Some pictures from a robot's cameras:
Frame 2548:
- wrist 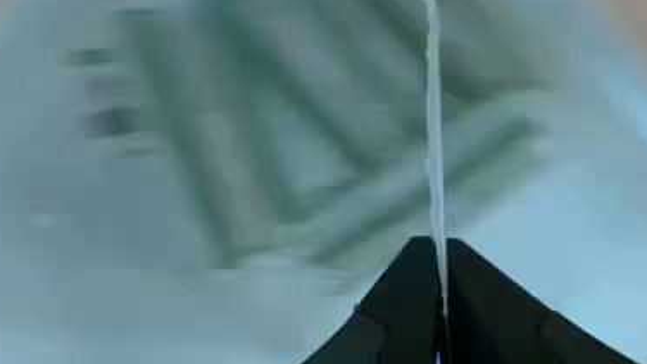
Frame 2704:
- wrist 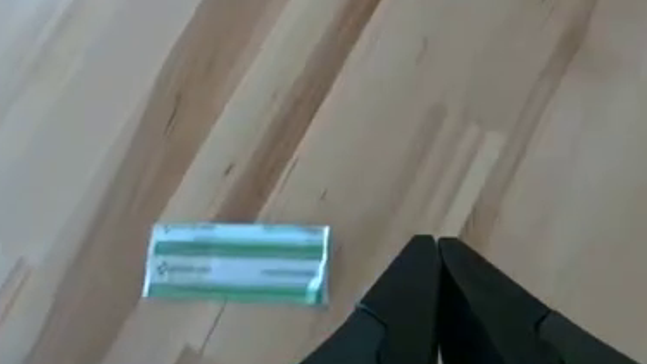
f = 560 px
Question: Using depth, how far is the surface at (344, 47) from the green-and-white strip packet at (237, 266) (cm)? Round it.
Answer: Roughly 12 cm

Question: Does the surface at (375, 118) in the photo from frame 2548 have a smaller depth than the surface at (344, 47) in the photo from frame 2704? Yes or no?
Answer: Yes

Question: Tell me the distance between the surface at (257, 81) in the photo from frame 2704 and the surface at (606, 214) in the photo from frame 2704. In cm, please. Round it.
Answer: Roughly 18 cm

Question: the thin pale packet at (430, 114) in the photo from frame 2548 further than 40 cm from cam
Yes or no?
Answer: No

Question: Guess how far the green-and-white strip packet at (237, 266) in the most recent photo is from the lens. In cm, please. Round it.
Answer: Roughly 27 cm

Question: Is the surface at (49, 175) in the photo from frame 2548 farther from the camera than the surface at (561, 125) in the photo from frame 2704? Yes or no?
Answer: No

